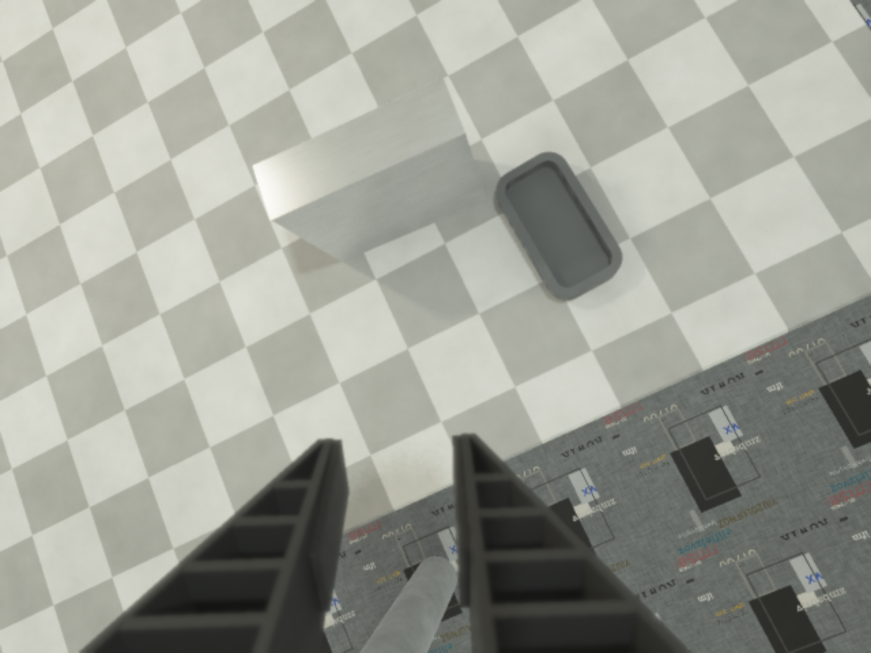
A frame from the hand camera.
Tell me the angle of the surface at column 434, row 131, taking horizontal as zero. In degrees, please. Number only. 0
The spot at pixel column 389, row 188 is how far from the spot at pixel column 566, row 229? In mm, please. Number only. 121
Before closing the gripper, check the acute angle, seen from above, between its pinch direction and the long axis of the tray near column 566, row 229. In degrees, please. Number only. 64
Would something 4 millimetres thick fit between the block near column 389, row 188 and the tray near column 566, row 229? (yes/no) Yes
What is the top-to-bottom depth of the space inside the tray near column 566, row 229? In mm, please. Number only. 10
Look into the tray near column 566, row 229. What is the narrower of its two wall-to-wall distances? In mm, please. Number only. 37
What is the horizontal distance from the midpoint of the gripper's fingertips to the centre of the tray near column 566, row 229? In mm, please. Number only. 126
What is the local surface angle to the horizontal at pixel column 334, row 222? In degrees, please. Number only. 90
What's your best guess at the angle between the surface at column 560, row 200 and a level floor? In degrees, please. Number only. 0
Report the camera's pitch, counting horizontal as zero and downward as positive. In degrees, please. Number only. 77
